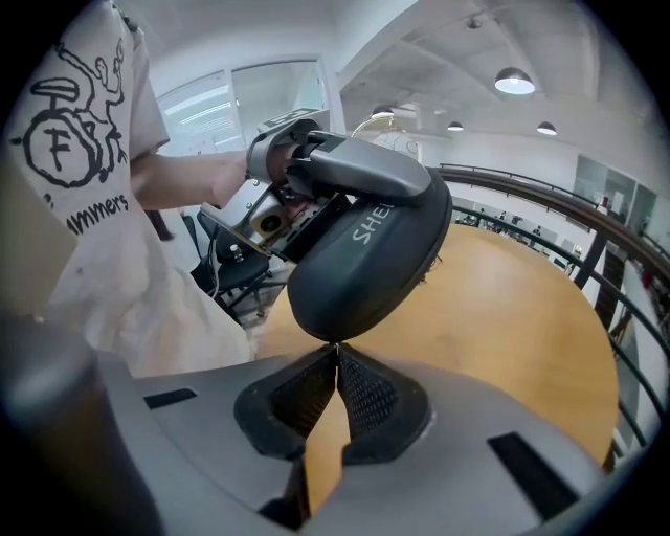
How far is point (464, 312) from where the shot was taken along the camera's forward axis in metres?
0.281

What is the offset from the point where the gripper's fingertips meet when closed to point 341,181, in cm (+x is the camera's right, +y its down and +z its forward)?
(1.1, -11.7, 0.3)

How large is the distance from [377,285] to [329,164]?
92 mm

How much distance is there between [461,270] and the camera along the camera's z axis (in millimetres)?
383

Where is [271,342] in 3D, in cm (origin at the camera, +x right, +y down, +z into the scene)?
(-13.7, 16.0, 30.6)

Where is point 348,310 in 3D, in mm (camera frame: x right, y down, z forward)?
(8, 27, 97)

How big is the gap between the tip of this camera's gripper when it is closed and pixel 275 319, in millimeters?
297

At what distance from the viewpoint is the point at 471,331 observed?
244 mm

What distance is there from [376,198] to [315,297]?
8.1cm

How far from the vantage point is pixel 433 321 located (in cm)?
28.3

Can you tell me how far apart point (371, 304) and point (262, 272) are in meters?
1.373

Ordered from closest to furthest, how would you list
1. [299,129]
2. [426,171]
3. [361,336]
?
1. [426,171]
2. [299,129]
3. [361,336]

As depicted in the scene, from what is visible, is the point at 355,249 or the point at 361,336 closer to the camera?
the point at 355,249

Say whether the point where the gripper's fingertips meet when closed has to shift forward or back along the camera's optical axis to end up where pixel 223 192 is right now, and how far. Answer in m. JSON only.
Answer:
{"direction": "forward", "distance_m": 0.032}

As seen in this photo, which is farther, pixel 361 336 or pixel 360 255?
pixel 361 336

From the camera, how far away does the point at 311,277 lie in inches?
4.09

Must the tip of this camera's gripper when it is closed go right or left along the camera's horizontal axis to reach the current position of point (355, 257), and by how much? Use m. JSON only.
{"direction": "right", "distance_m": 0.019}

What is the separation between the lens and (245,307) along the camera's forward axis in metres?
1.661

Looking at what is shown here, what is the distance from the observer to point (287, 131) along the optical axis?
11.5 cm

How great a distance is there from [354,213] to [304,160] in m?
0.063

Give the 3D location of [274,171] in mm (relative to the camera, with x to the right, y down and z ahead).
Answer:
(-55, -86, 124)

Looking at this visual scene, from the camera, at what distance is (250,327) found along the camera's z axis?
144.1cm

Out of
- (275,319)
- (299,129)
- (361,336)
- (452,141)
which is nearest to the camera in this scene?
(299,129)

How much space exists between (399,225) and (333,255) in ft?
0.153

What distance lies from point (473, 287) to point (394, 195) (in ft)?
1.307

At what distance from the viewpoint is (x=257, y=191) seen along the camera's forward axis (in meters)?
0.122

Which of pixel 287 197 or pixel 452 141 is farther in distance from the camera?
pixel 452 141
